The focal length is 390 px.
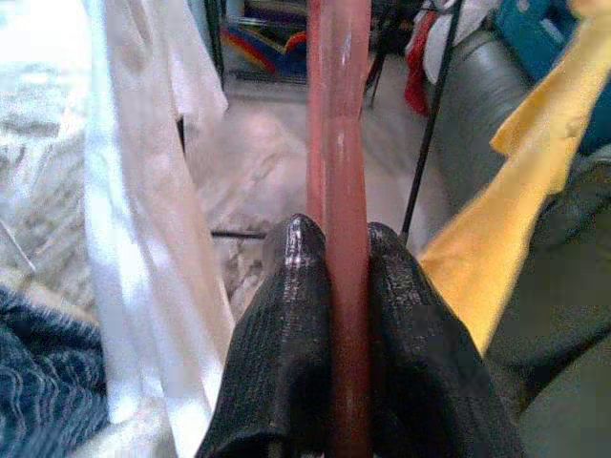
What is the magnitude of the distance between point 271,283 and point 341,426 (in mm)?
25

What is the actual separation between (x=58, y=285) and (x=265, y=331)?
0.923m

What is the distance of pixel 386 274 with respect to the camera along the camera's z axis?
0.223 feet

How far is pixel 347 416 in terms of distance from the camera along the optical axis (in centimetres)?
6.1

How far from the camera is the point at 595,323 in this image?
1.593 feet

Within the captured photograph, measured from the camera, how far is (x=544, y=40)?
0.666 meters

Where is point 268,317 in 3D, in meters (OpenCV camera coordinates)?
(-0.006, 0.015, 0.060)

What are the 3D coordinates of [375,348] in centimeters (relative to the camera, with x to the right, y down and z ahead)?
(1.2, 2.1, 6.3)

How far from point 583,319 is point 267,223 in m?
0.660

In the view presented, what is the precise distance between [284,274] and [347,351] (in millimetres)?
17

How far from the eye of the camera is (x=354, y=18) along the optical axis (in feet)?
0.285

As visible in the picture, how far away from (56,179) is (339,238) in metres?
1.143

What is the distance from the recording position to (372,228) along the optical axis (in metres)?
0.083

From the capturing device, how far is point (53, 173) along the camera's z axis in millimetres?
1017

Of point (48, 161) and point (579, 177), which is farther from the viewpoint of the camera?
point (48, 161)

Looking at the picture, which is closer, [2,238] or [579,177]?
[579,177]

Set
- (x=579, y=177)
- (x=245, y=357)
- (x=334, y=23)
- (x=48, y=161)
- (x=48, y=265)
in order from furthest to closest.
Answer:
(x=48, y=161) → (x=48, y=265) → (x=579, y=177) → (x=334, y=23) → (x=245, y=357)

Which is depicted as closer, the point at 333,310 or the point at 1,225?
the point at 333,310

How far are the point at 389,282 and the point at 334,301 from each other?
10mm

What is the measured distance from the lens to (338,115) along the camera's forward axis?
0.085 meters

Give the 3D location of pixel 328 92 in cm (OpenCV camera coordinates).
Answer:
(0.5, -2.9, 8.7)

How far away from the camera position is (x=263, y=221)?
96.1 centimetres

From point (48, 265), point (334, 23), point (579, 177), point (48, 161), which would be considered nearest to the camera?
point (334, 23)
